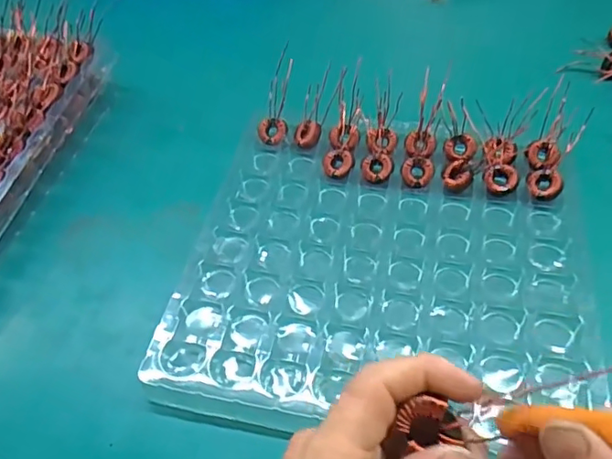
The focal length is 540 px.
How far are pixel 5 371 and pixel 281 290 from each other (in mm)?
202

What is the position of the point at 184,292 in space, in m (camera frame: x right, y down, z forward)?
(-0.087, 0.045, 0.385)

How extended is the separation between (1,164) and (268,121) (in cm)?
23.0

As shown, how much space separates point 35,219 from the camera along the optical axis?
0.464 metres

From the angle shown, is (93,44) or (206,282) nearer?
(206,282)

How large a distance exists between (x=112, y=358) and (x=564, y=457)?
0.296 meters

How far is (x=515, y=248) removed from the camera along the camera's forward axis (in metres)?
0.413

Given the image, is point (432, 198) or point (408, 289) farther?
point (432, 198)

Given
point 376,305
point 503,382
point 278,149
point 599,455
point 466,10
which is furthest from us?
point 466,10

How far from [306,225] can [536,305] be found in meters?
0.180

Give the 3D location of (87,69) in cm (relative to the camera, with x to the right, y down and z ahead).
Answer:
(-21.5, -15.8, 52.8)

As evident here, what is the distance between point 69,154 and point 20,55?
113mm

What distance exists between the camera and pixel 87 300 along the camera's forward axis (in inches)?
16.18

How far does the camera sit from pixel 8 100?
478mm

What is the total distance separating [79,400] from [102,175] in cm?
22.4

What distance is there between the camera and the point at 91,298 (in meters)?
0.413

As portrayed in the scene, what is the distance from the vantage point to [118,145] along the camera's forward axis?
0.530 metres

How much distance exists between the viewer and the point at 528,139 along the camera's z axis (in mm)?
461

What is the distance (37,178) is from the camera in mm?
478

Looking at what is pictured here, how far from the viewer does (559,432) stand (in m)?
0.192

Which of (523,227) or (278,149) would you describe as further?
(278,149)

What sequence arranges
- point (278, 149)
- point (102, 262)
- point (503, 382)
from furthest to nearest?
point (278, 149) → point (102, 262) → point (503, 382)

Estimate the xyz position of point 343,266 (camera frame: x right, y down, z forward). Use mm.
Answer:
(28, 28, 409)
